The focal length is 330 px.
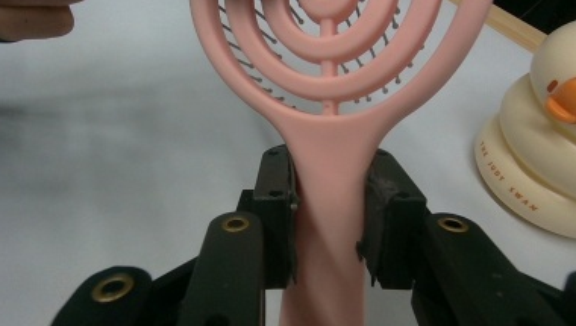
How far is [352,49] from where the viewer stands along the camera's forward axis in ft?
0.255

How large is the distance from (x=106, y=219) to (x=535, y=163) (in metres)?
0.245

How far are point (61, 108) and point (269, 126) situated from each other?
0.159m

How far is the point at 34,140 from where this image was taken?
0.754ft

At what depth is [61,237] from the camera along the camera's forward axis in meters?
0.186

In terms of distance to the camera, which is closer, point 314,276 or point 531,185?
point 314,276

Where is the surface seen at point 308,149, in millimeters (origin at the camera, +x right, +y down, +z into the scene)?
(5, -4, 86)

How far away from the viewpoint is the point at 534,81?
174 millimetres

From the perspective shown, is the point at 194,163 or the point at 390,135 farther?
the point at 390,135

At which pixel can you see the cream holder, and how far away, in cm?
(554, 156), 16.8 cm

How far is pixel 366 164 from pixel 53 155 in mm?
224

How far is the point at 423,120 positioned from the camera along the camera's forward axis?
25.9 centimetres

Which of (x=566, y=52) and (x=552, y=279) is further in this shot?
(x=552, y=279)

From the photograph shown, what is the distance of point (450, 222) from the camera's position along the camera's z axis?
0.073 metres

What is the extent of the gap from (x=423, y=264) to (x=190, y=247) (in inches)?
5.66

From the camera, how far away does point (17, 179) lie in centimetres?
20.9

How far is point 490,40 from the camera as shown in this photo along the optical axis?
34.3cm

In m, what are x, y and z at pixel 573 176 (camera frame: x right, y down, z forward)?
(0.145, 0.007, 0.164)
